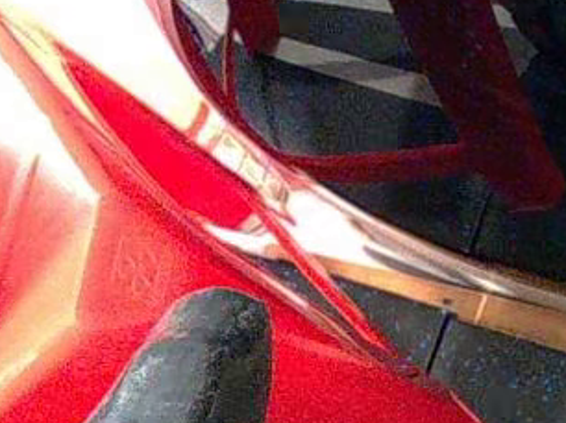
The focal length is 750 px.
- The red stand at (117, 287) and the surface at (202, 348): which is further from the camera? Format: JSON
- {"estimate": "red stand at (117, 287)"}
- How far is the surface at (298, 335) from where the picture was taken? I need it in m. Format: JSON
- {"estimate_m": 0.408}
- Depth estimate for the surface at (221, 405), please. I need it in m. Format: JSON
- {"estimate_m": 0.070}
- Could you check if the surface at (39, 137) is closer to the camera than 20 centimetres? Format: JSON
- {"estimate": false}
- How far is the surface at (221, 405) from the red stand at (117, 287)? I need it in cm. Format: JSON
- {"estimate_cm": 20.3}
